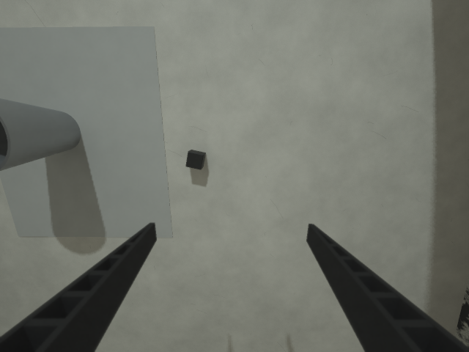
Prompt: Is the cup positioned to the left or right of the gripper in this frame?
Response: Left, as far as I can tell.

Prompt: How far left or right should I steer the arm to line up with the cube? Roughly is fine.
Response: Around 5 cm to the left.

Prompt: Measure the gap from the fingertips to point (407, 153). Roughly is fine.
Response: Around 33 cm to point (407, 153).

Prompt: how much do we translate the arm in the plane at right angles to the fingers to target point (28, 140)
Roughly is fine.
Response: 22 cm to the left and 4 cm up to line up with point (28, 140).

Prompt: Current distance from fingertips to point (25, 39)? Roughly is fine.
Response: roughly 39 cm

